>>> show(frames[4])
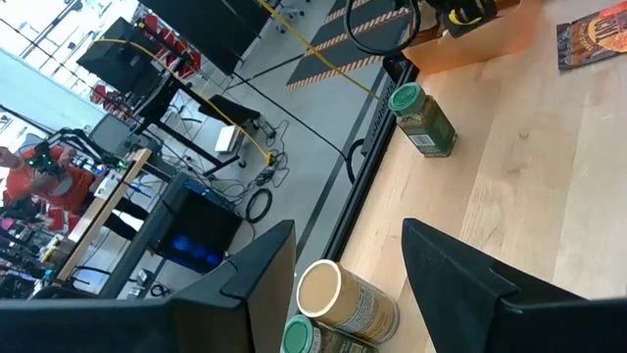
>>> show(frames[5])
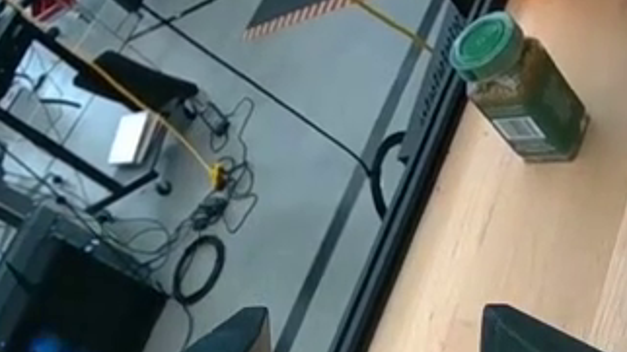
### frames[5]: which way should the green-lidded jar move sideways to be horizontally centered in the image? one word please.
Left.

